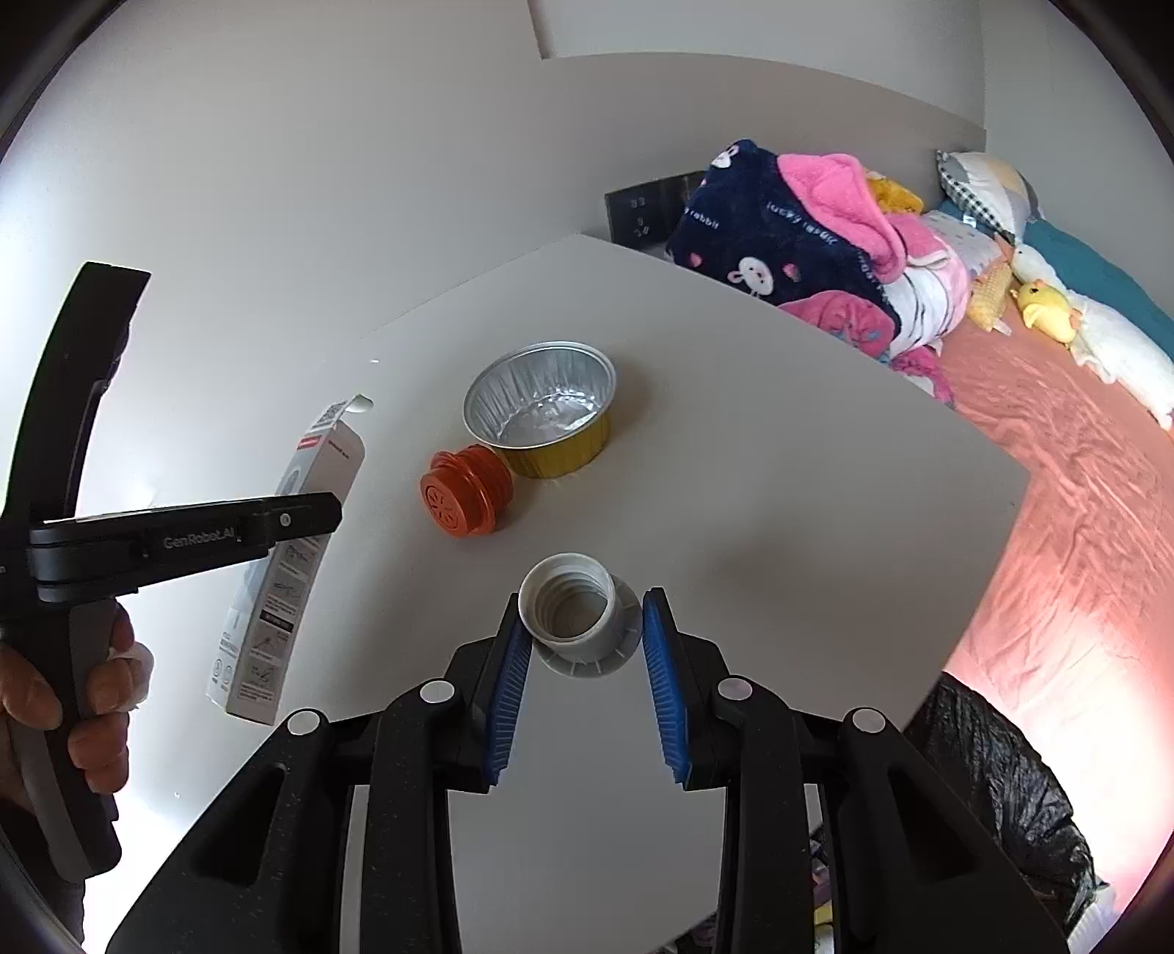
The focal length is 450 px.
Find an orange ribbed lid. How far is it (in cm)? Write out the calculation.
Location: (465, 503)
Edges: (459, 451), (477, 536)
Span in the image = √((477 - 459)² + (536 - 451)²) = 87 px
True span ≈ 4.0 cm
Distance from the camera = focal length × true span / span in the image = 450 × 4.0 / 87 = 20.7 cm
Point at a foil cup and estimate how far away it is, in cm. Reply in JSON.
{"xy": [543, 404], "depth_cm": 26.9}
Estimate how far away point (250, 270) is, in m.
0.28
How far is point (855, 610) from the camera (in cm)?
16.5
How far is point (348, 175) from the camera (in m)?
0.28
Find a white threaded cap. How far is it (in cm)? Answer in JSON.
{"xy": [573, 613], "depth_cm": 12.0}
